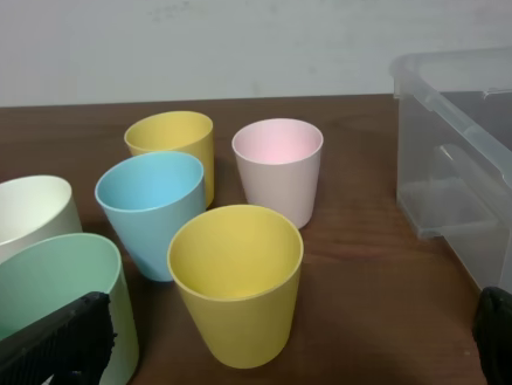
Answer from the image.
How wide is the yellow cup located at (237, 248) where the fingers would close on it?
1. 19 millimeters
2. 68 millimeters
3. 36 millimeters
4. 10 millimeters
2
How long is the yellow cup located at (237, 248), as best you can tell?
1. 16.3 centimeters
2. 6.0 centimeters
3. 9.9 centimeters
3
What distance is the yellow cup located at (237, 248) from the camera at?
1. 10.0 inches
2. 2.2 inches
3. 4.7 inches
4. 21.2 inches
1
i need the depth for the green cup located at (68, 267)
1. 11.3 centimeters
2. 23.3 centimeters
2
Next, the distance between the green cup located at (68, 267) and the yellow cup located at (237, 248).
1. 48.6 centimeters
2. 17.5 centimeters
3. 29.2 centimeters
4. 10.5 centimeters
4
